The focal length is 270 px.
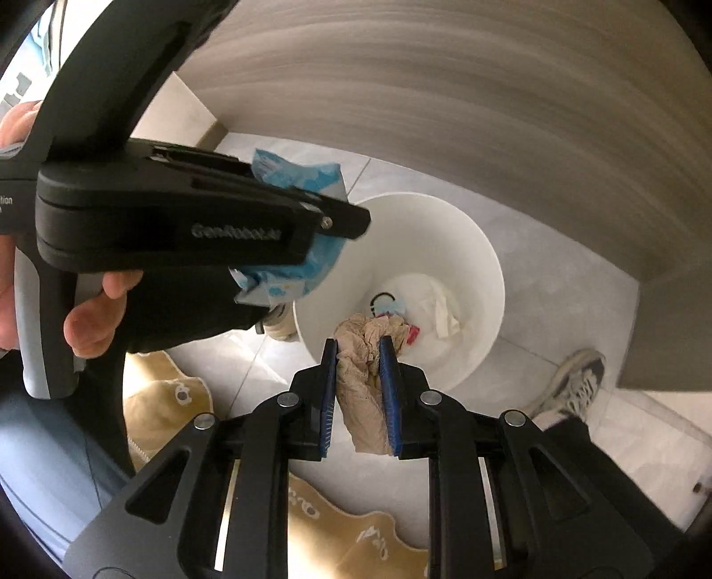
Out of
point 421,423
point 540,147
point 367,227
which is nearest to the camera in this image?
point 421,423

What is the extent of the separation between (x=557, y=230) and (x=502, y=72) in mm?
396

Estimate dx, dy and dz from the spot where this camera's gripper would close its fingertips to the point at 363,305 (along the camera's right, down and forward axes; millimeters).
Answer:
(11, 12, 421)

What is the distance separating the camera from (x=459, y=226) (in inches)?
12.33

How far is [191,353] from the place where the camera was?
0.669 metres

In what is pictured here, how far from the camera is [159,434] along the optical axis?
337 mm

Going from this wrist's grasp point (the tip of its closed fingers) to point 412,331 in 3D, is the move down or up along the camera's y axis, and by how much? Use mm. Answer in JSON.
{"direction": "down", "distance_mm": 57}

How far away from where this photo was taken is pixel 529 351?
461 millimetres

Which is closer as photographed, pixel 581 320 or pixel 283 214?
pixel 283 214

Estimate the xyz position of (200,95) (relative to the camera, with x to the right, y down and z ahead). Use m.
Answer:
(-0.556, -0.657, 0.686)

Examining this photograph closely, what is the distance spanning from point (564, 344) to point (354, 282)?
456 mm

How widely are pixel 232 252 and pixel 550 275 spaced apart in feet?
2.011

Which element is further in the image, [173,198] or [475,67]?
[475,67]

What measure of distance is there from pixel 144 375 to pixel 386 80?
0.767 m

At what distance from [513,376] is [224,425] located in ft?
1.787

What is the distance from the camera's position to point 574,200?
1.264 feet

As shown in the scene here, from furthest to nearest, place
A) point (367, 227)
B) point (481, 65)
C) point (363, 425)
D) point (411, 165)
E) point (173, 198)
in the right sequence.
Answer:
point (411, 165)
point (481, 65)
point (367, 227)
point (363, 425)
point (173, 198)

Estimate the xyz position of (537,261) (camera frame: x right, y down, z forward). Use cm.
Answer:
(38.9, -4.4, 50.0)

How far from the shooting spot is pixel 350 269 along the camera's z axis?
44.6cm

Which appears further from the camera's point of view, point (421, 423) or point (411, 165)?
point (411, 165)

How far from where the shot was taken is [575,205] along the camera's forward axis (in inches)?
15.59

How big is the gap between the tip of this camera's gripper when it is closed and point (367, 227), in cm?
6.9

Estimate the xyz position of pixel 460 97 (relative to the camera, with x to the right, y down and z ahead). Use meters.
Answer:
(0.164, -0.295, 0.344)

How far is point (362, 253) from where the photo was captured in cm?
43.0

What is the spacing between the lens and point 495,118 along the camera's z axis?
0.345 meters

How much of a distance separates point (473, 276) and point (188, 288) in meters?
0.382

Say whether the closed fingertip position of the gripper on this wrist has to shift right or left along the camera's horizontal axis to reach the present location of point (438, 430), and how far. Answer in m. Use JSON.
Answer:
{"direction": "right", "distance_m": 0.021}
